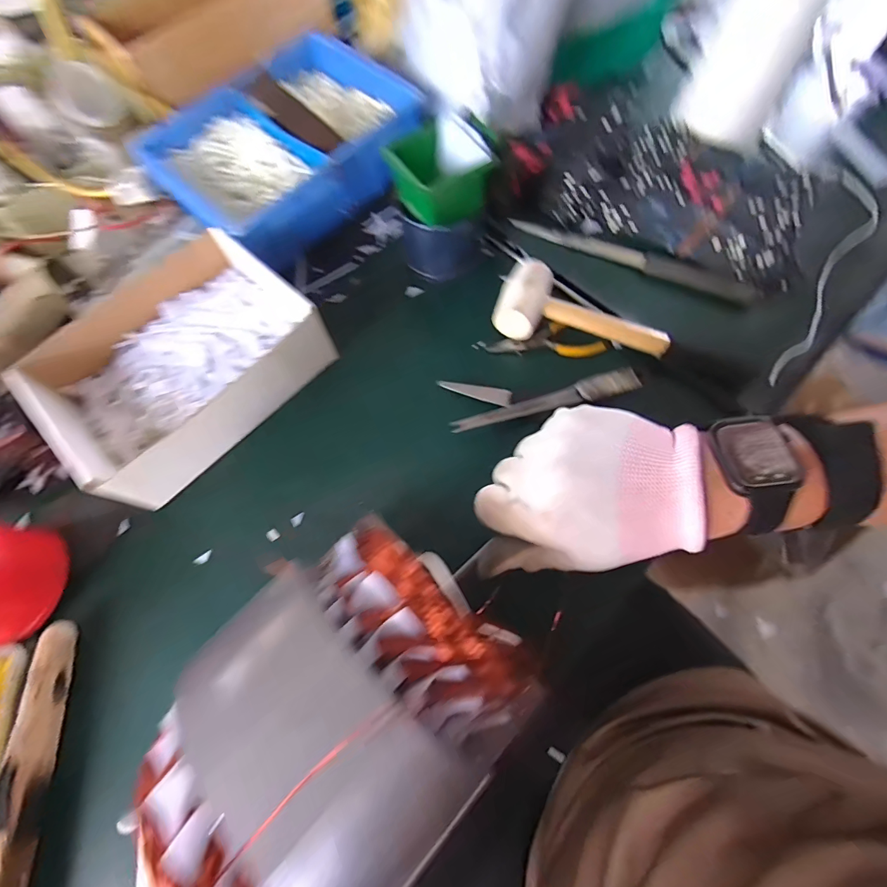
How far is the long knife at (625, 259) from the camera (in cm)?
48.0
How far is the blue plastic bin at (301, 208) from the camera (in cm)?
51.4
